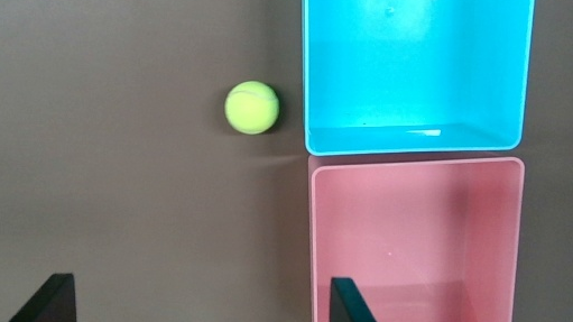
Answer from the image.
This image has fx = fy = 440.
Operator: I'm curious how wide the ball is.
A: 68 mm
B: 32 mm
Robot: A
